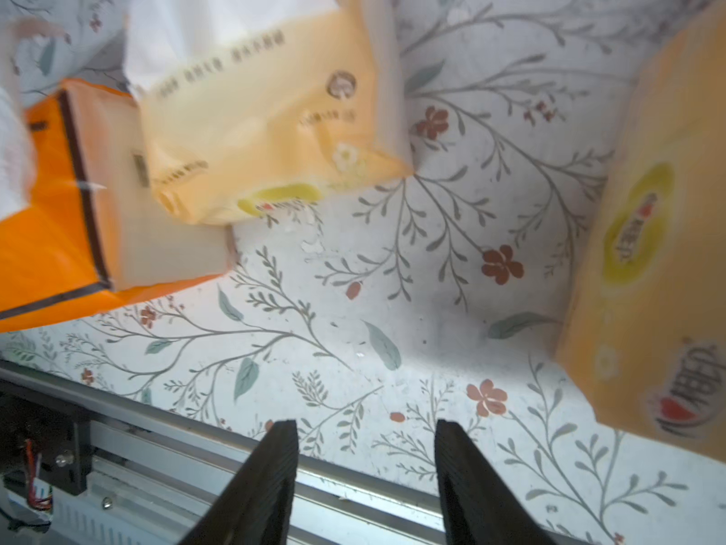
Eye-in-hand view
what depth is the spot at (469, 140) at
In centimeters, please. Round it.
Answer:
15cm.
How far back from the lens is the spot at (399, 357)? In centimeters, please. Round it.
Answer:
17cm.
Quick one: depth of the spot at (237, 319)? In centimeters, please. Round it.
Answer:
20cm.
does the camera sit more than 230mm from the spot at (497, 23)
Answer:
No.
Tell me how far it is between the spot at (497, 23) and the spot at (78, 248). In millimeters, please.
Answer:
208mm.
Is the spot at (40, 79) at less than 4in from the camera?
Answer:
No.
